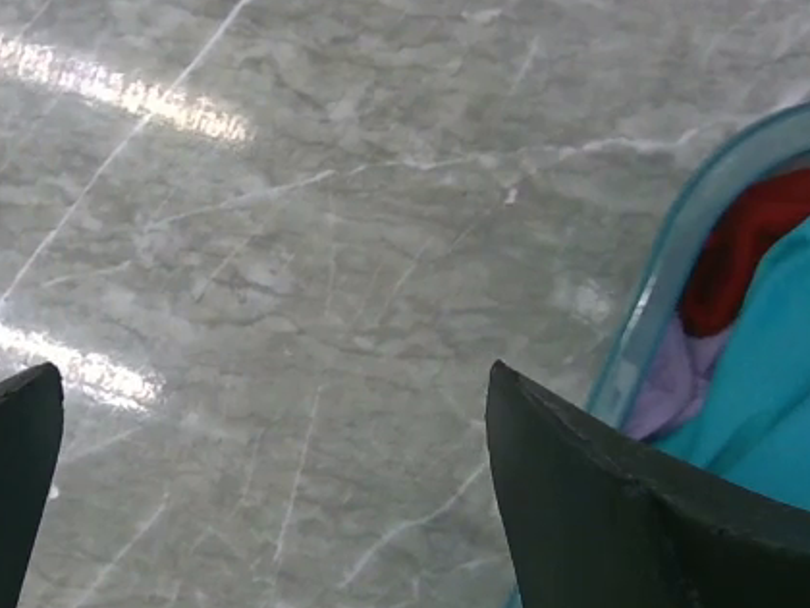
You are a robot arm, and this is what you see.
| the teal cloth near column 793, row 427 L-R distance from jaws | Right 17.7 cm |
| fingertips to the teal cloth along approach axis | 5.0 cm |
